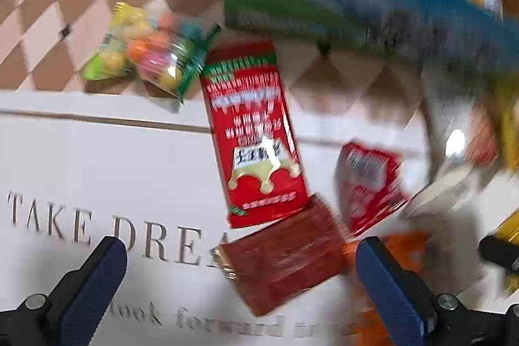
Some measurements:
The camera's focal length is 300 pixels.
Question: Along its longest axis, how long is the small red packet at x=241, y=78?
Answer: 5.5 in

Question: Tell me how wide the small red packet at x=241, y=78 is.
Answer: 2.3 in

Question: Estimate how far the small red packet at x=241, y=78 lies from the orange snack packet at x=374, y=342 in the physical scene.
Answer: 9.1 in

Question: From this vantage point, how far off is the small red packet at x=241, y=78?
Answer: 8.9 in

